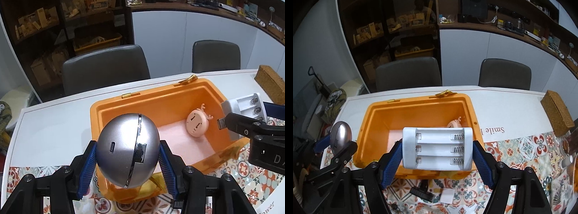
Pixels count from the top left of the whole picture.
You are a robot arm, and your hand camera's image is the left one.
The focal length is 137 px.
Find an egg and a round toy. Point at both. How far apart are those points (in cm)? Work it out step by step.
Egg: at (128, 150), depth ~ 9.3 cm
Round toy: at (197, 123), depth ~ 31.9 cm
Offset in the image plane ~ 17.9 cm
Depth offset = 31.9 - 9.3 = 22.6 cm
Distance = sqrt(offset in the image plane**2 + depth offset**2) = sqrt(17.9**2 + 22.6**2) = 28.8 cm
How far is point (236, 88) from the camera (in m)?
0.475
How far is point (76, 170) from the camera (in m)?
0.076
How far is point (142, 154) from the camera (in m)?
0.094
